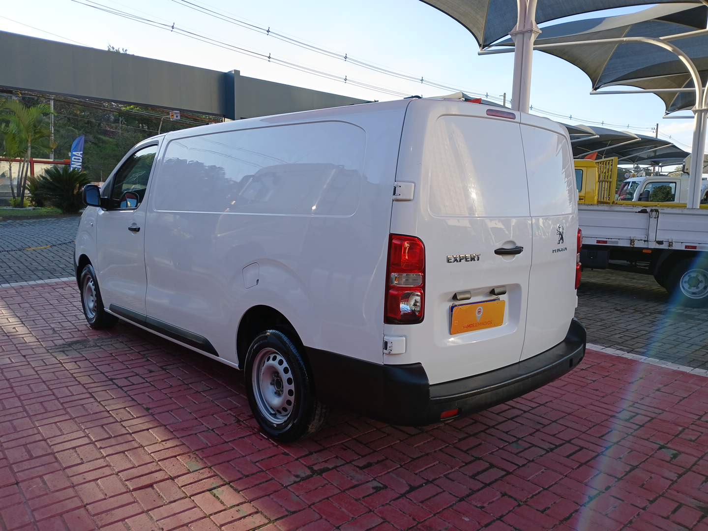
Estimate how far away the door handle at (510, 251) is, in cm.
269.5
